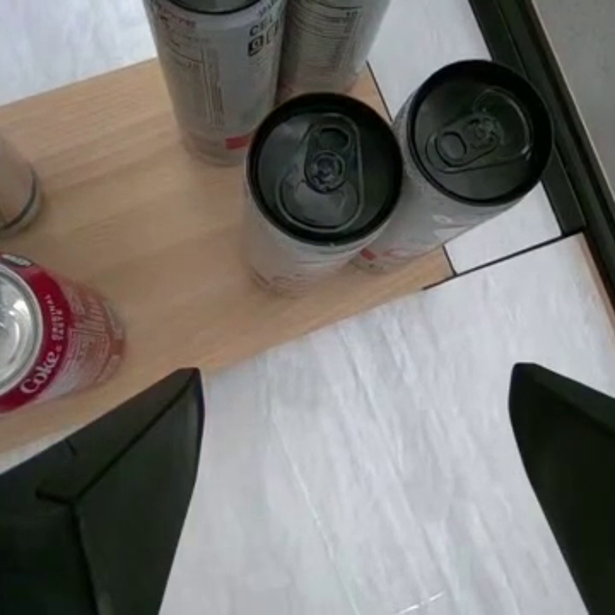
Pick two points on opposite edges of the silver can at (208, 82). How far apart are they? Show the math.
Actual span: about 4.9 cm
Edge pixels: (166, 82), (275, 82)
Apparent span = 275 - 166 = 109 px
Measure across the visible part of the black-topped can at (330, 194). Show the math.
Actual span: about 5.1 cm
Edge pixels: (246, 192), (398, 197)
Apparent span = sqrt((398 - 246)^2 + (197 - 192)^2) = 152 px
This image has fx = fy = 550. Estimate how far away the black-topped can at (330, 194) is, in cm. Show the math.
Distance = focal length * actual span / apparent span = 550 * 5.1 / 152 = 18.5 cm
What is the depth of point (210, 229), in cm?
33.4
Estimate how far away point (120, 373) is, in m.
0.320
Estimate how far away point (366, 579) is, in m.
0.367
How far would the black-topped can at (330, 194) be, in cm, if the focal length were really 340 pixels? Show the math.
Distance = focal length * actual span / apparent span = 340 * 5.1 / 152 = 11.4 cm
